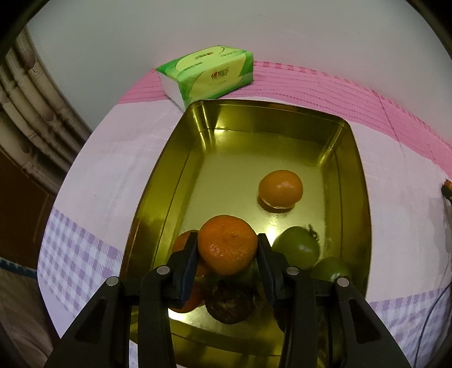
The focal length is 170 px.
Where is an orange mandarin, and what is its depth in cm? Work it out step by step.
Location: (227, 243)
Edges: (208, 219), (246, 268)
Apparent size = √((246 − 208)² + (268 − 219)²) = 62 px
Real size ≈ 3.8 cm
Distance = focal length × real size / apparent size = 170 × 3.8 / 62 = 10.4 cm
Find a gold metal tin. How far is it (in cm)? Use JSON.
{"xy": [352, 158], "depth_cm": 13.0}
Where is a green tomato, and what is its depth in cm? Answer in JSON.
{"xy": [297, 248], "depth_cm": 11.3}
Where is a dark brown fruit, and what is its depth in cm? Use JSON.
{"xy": [230, 304], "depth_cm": 10.5}
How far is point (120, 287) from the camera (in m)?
0.060
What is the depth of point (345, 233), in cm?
13.2
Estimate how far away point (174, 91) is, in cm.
22.1
